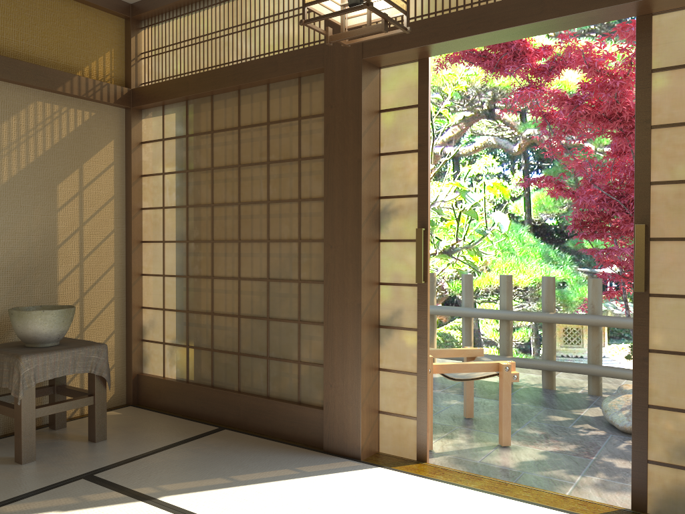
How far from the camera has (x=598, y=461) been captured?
3.59 meters

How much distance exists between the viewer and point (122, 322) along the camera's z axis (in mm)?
4465

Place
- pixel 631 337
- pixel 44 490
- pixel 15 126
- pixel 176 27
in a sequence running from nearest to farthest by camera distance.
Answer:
1. pixel 44 490
2. pixel 15 126
3. pixel 176 27
4. pixel 631 337

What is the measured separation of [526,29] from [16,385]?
3.20 meters

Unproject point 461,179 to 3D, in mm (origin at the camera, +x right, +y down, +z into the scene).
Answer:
(1819, -1194, 9087)

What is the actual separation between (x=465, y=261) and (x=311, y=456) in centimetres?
620

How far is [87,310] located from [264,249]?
1.44 metres

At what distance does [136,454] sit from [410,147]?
2.34 m

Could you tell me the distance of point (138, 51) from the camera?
4473mm

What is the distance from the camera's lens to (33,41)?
12.8 ft

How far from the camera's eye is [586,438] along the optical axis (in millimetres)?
4021

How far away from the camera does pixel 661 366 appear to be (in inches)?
104

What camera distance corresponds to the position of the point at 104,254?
4337 mm

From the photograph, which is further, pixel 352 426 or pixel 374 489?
pixel 352 426

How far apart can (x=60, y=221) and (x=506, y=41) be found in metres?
3.07

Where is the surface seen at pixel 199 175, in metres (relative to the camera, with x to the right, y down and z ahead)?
(-1.00, -0.57, 4.15)

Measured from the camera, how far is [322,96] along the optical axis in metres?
3.54

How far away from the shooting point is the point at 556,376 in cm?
643

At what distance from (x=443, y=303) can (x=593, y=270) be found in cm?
221

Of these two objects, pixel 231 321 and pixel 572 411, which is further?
pixel 572 411

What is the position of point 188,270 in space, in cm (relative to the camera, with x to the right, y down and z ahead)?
(-110, 9, 423)

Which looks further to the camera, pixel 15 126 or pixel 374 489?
pixel 15 126

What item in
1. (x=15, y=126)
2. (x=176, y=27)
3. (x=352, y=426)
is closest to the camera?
(x=352, y=426)
